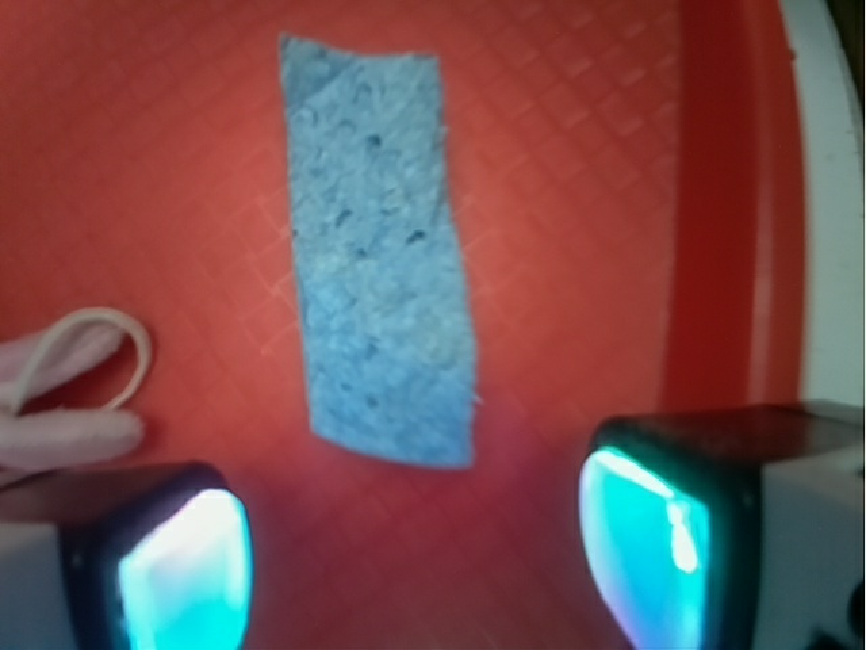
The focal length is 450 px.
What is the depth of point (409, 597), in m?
0.081
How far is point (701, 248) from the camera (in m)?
0.080
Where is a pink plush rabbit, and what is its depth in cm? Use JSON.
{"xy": [37, 362], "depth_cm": 7.0}
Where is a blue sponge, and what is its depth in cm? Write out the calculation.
Pixel: (389, 339)
Edges: (359, 56), (401, 460)
Apparent span = sqrt((401 - 359)**2 + (460 - 56)**2) = 406 px
Real span ~ 6.1 cm
Distance from the camera = focal length * real span / apparent span = 450 * 6.1 / 406 = 6.8 cm
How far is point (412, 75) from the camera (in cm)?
6.7
